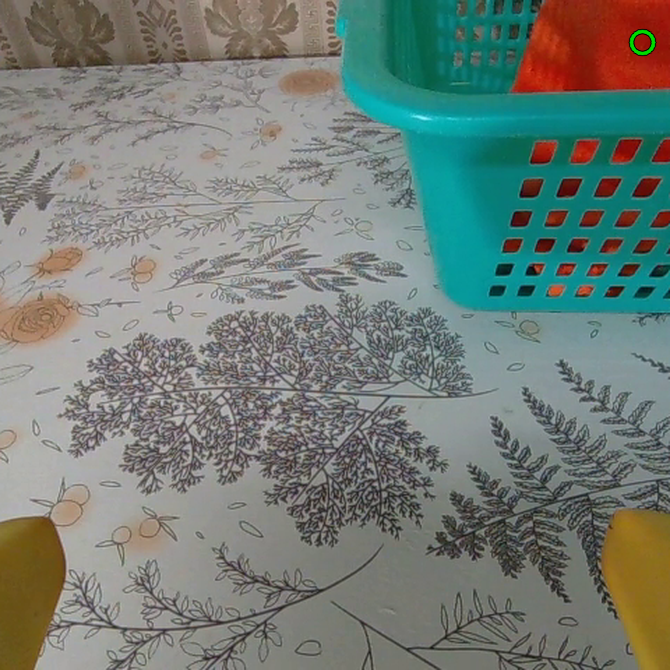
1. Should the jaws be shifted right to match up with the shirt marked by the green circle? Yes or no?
Yes
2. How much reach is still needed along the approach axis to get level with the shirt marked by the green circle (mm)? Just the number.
167
